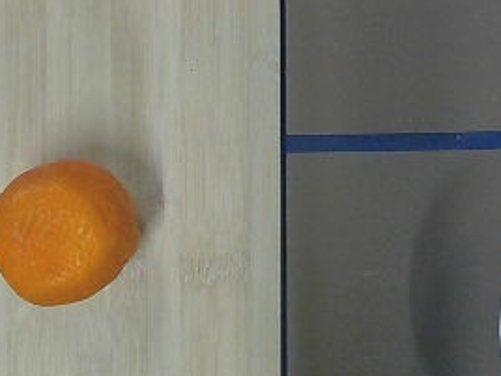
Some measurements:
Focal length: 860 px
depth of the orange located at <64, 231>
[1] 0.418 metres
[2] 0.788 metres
1

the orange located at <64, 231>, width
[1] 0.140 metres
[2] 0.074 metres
2

